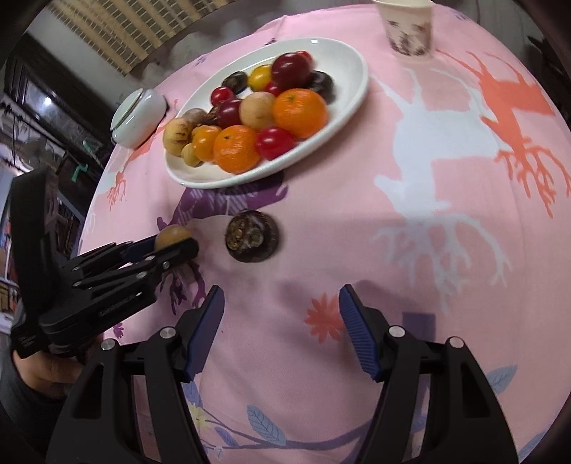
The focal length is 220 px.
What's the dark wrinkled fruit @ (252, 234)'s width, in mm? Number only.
42
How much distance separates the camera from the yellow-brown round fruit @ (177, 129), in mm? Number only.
202
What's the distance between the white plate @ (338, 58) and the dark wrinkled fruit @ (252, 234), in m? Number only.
0.221
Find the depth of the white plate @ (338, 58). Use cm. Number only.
18.7
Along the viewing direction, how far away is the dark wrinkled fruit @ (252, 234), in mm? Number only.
157
